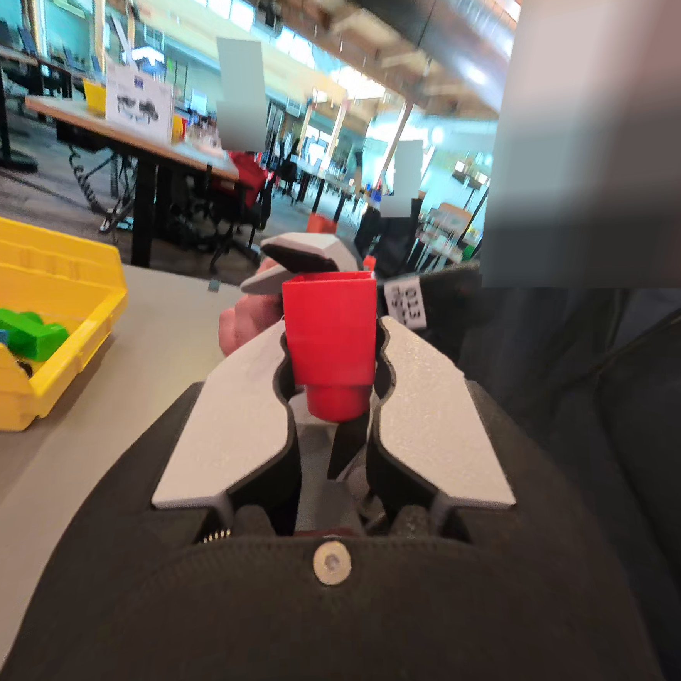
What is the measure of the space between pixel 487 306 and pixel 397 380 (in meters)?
0.154

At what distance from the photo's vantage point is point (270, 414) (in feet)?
0.262

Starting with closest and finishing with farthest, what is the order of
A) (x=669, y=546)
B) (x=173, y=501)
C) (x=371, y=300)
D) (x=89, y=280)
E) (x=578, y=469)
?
(x=173, y=501), (x=371, y=300), (x=669, y=546), (x=578, y=469), (x=89, y=280)

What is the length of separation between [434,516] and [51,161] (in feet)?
15.128

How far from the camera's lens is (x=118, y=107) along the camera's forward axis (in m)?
1.348

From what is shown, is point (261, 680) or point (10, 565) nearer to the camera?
point (261, 680)

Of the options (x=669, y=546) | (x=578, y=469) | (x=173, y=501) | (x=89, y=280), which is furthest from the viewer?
(x=89, y=280)

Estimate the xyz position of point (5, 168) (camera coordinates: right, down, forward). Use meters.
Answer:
(-2.748, -1.406, 2.512)

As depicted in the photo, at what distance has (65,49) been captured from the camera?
474.5 centimetres

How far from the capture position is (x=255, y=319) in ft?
0.660

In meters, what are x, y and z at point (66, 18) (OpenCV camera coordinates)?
(-4.201, -4.908, 4.761)

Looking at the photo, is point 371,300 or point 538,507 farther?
point 371,300

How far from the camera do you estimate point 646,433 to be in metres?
0.211

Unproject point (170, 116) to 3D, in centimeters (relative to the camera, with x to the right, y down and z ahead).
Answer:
(-78.0, -101.9, 142.4)

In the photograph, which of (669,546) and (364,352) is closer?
(364,352)

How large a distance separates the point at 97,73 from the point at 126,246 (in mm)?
4867

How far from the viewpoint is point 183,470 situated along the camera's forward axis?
0.066 m

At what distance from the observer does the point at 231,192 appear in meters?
2.131

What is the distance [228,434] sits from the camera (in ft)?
0.243

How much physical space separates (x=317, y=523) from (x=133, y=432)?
19.7cm

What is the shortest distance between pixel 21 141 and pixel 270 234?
272.6 centimetres

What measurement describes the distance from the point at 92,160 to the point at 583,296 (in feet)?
16.280

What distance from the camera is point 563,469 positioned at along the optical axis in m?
0.237
